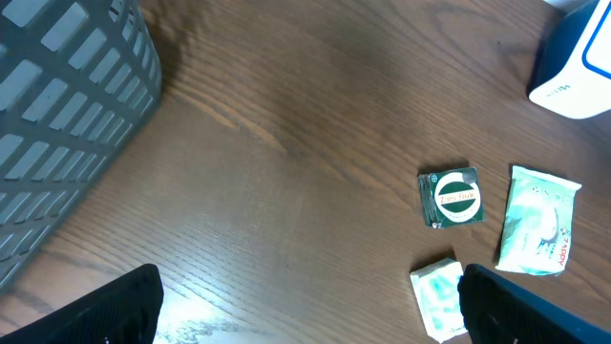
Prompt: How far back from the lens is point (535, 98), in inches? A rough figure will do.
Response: 16 inches.

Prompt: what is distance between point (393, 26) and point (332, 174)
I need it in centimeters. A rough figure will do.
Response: 20 centimeters.

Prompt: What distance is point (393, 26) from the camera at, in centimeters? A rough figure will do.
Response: 39 centimeters.

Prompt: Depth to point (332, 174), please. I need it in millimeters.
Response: 352 millimeters.

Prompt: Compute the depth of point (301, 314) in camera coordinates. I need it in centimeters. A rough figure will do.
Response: 33 centimeters.

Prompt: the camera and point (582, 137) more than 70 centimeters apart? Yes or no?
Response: No.

